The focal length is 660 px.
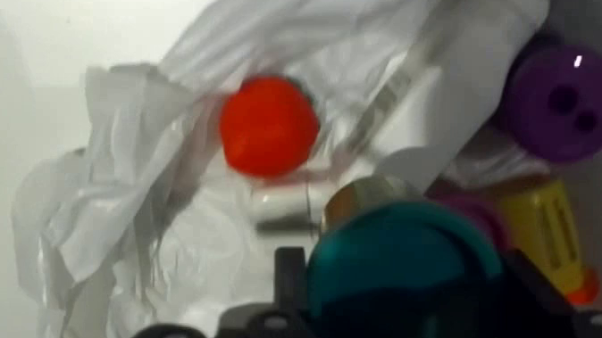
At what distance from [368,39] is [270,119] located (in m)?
0.06

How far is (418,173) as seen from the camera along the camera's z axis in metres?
0.27

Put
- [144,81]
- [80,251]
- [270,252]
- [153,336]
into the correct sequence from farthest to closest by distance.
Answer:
[270,252]
[80,251]
[144,81]
[153,336]

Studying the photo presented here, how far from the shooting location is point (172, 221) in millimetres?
336

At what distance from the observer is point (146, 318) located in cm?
34.0

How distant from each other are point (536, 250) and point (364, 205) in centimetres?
15.8

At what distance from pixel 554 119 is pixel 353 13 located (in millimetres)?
88

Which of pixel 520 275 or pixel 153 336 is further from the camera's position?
pixel 520 275

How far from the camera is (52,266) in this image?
0.899 ft

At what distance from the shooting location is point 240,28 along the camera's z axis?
0.26 m

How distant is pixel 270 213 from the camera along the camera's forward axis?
30.5 centimetres

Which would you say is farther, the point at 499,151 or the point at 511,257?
the point at 499,151

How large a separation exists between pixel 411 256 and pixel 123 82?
0.15m

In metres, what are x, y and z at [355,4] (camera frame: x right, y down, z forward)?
(0.021, -0.064, 0.259)

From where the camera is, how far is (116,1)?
0.31 meters

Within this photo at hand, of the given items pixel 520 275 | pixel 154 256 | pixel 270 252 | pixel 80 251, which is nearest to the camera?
pixel 520 275

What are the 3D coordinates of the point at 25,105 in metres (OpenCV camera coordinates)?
(-0.137, -0.031, 0.323)

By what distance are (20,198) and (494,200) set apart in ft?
0.72

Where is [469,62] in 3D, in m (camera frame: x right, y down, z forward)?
(0.065, -0.041, 0.259)

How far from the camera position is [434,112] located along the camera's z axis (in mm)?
262

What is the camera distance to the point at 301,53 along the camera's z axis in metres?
0.29

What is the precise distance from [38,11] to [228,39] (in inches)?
4.18

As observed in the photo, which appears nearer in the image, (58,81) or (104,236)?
(104,236)
